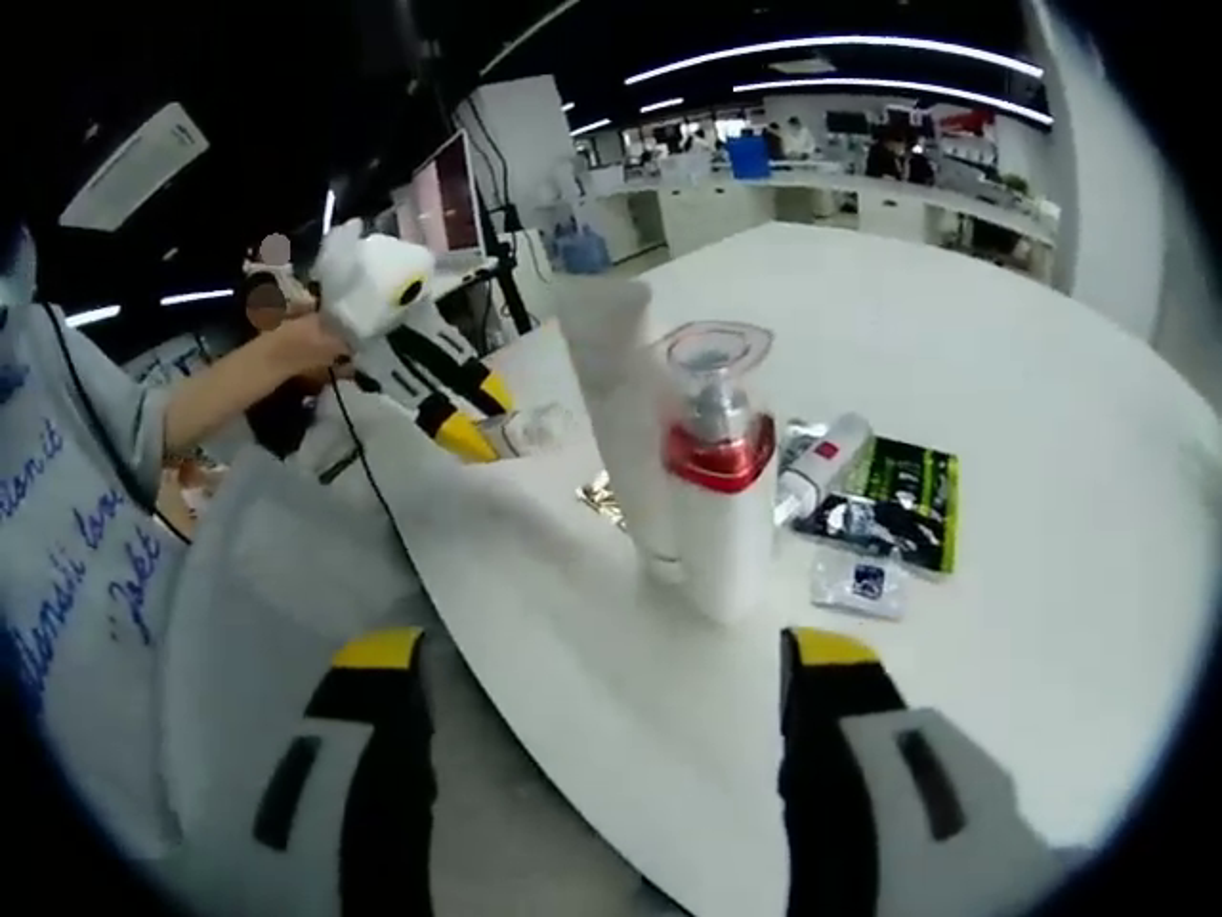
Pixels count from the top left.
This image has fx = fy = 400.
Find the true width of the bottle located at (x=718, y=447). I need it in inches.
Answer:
About 1.6 in.
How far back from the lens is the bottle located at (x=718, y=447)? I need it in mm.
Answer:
About 135 mm.
